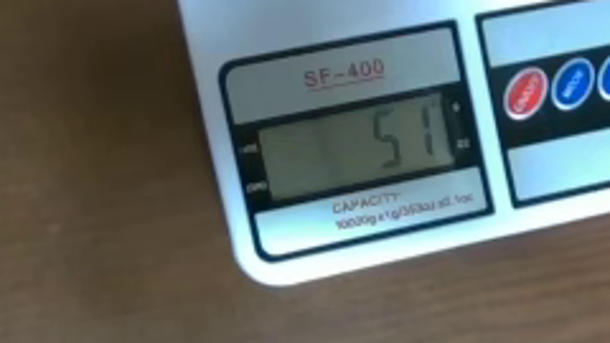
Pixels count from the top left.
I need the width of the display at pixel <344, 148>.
~2.0 centimetres
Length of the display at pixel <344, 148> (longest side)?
~5.1 centimetres
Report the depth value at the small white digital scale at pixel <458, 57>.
~23.0 centimetres
